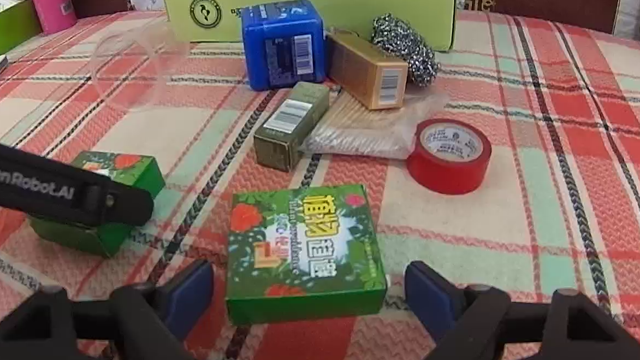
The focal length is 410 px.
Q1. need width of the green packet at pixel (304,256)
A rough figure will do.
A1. 57 mm.

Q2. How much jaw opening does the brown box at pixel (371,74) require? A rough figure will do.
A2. 37 mm.

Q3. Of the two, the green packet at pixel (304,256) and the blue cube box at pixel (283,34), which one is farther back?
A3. The blue cube box.

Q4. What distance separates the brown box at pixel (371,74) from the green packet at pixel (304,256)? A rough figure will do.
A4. 145 mm.

